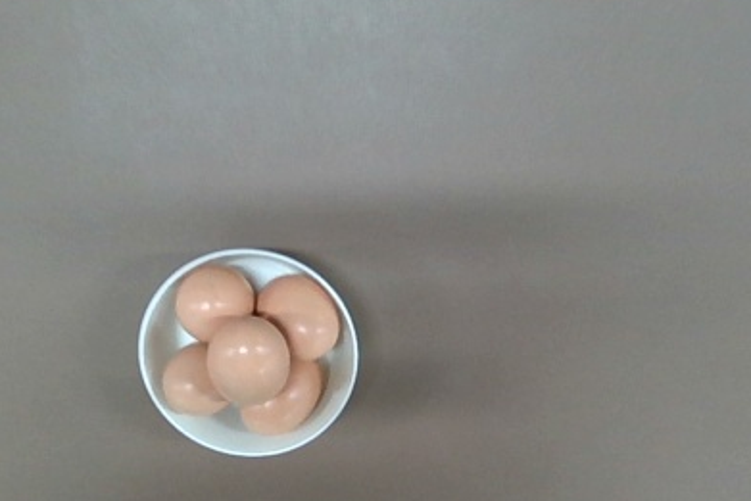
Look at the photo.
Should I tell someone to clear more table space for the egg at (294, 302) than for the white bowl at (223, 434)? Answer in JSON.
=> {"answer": "no"}
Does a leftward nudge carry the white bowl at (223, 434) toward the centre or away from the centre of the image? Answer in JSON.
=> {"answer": "away from the centre"}
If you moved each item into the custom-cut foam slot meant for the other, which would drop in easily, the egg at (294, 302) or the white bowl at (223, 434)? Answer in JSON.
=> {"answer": "the egg"}
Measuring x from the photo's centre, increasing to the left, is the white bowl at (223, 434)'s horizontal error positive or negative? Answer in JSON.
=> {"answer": "positive"}
